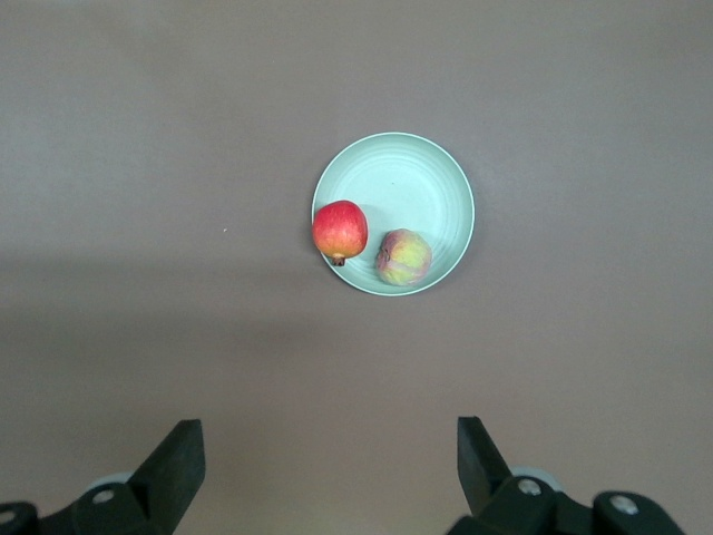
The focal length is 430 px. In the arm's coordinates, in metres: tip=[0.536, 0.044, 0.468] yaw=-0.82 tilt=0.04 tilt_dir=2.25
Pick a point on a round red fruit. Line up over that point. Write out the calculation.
Round red fruit: at (340, 231)
Where the gripper would land: (361, 274)
Error right in the picture ≈ -0.025 m
Error up in the picture ≈ 0.064 m
Picture right, in the arm's axes = (cos(yaw), sin(yaw)) = (cos(-0.82), sin(-0.82)) = (0.682, -0.731)
Picture up, in the arm's axes = (-sin(yaw), cos(yaw)) = (0.731, 0.682)
Move = error right · picture right + error up · picture up = -0.025 · (0.682, -0.731) + 0.064 · (0.731, 0.682) = (0.030, 0.062) m
Target = tip + move = (0.536, 0.044) + (0.030, 0.062) = (0.566, 0.106) m
Distance to move = √(0.030² + 0.062²) = 0.069 m
Lined up before moving (within 0.02 m)? 0.069 ≥ 0.02, so no
